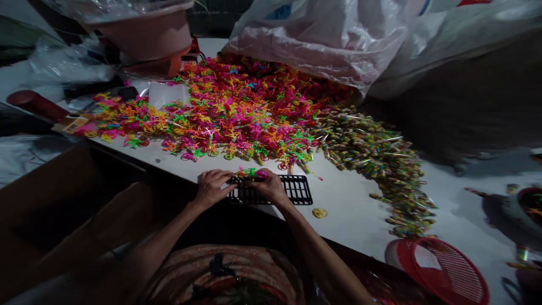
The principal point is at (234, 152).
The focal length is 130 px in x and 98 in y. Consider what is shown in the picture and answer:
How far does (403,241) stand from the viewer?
1.089ft

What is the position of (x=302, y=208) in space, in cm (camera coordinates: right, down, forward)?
(17.9, 19.5, 35.5)

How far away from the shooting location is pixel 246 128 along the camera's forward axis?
1.456 ft

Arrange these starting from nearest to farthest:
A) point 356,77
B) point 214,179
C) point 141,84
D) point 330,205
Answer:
1. point 214,179
2. point 330,205
3. point 356,77
4. point 141,84

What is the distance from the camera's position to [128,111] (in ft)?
1.423

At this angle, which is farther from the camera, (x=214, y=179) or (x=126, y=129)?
(x=126, y=129)

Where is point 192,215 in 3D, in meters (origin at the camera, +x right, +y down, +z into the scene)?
(-0.091, 0.182, 0.294)

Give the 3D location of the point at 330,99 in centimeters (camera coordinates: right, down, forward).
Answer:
(37.0, -27.1, 51.8)

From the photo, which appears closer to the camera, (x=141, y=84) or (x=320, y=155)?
(x=320, y=155)

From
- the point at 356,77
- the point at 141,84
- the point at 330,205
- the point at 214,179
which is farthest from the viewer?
the point at 141,84

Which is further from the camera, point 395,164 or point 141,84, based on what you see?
point 141,84

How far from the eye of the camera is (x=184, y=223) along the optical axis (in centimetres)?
28.4

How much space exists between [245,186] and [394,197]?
43.0 centimetres

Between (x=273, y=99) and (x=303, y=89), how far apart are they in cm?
12.2

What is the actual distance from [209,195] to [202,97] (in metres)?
0.459

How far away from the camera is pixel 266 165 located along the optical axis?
412mm

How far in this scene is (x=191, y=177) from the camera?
37.4cm

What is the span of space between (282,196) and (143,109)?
0.528 m

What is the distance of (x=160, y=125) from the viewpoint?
380 millimetres

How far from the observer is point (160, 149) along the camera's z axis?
16.27 inches

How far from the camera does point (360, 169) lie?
0.420 m

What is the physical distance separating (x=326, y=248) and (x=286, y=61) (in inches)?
27.37

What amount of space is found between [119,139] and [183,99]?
0.960ft
